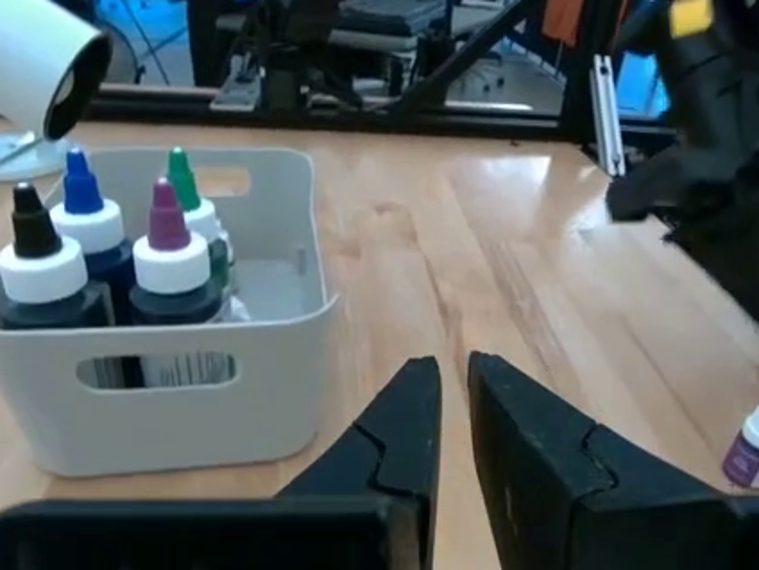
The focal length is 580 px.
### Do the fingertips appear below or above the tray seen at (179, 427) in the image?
above

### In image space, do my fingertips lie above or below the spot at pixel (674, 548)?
above

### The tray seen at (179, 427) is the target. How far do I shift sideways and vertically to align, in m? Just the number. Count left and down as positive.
0.101, 0.091

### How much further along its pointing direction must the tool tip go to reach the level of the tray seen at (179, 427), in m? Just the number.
0.109

